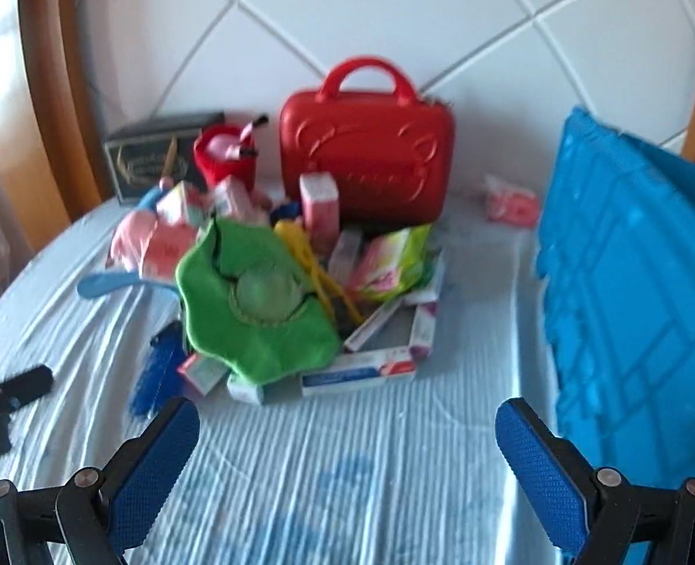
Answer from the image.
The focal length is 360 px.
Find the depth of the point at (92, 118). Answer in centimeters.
67.2 centimeters

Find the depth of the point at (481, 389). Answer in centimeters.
40.1 centimeters

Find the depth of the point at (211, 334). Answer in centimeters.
37.4 centimeters

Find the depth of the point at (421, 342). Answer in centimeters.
43.2 centimeters

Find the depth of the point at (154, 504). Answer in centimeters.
7.2 centimeters

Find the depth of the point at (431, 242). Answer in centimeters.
62.1 centimeters

